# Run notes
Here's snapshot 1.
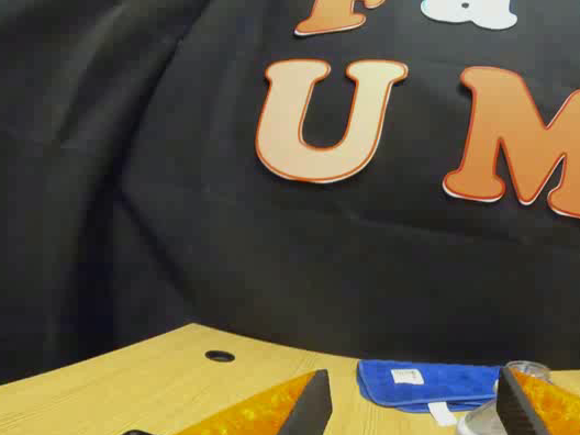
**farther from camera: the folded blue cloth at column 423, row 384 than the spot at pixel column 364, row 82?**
No

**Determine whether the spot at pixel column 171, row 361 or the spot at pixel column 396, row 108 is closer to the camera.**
The spot at pixel column 171, row 361

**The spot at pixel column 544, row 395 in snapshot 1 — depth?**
8.9 cm

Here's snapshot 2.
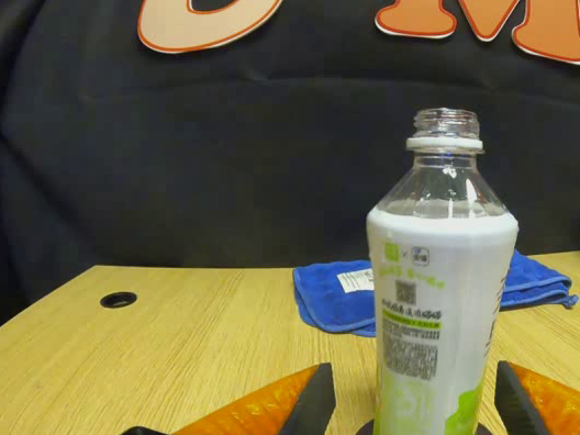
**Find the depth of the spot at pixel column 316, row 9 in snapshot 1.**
76.5 cm

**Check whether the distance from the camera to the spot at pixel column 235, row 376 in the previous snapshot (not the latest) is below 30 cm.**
No

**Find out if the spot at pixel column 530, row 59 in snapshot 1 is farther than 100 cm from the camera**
No

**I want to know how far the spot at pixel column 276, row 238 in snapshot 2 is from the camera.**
24.5 cm

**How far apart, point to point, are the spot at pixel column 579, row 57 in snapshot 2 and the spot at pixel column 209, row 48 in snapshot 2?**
27.1 cm

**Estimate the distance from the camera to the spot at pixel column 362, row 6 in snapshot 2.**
19.2 cm

